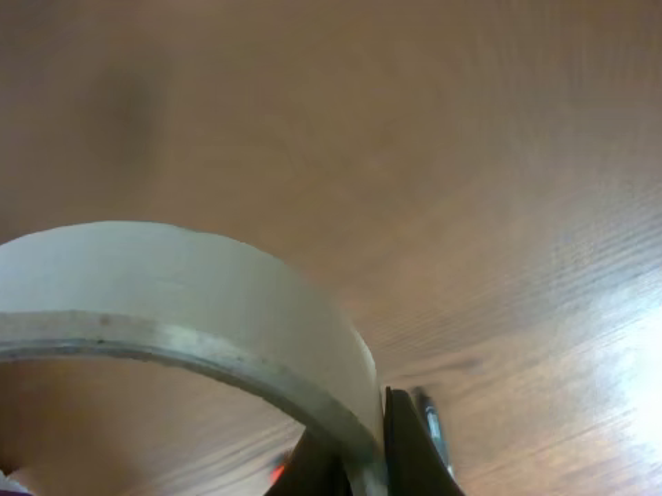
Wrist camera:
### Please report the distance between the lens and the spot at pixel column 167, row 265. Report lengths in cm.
7.5cm

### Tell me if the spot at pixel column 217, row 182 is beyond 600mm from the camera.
no

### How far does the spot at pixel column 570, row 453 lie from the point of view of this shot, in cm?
27.5cm

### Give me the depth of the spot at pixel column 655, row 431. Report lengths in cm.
26.1cm

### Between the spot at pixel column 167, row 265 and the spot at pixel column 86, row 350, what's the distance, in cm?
1.7cm

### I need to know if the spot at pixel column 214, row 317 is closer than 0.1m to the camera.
yes

